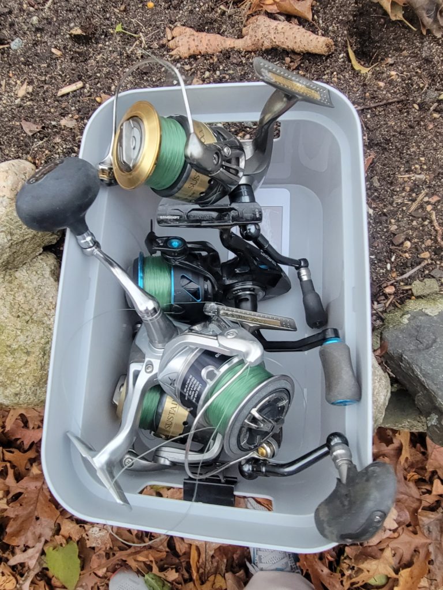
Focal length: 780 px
The overall length of the gray plastic bin @ (x=105, y=323) works out to 38.2 centimetres.
The stone @ (x=379, y=393) has a depth from the camera of 72.8 centimetres.
The maximum extent of the reel spool @ (x=237, y=398) is roughly 10.6 centimetres.
The physical width of the reel spool @ (x=237, y=398) comes out to 7.5 centimetres.
Looking at the sneaker @ (x=270, y=555) and the gray plastic bin @ (x=105, y=323), what sits nearer the lens is the gray plastic bin.
For the gray plastic bin @ (x=105, y=323), the width is 27.2 centimetres.
The physical width of the gold colored spool @ (x=152, y=151) comes out to 7.4 centimetres.
